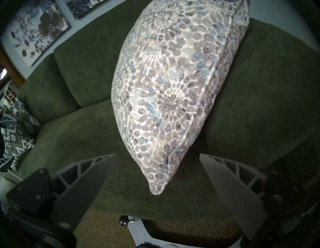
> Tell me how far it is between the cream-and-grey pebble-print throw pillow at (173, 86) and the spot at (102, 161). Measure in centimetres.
approximately 13.6 centimetres
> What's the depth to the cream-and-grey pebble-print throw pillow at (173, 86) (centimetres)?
approximately 17.6 centimetres
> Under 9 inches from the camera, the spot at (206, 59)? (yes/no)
yes
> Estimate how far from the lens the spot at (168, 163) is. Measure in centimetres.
approximately 19.7 centimetres
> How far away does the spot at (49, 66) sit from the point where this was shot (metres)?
approximately 0.699 metres
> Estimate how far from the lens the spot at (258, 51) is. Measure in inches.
approximately 6.7 inches
